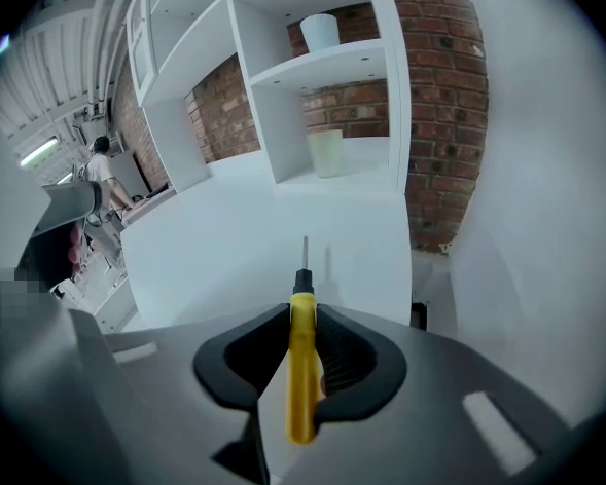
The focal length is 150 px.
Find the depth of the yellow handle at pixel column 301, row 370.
9.0cm
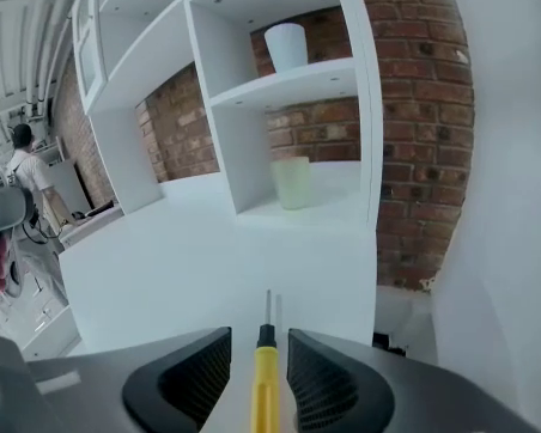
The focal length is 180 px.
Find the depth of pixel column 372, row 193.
27.0cm
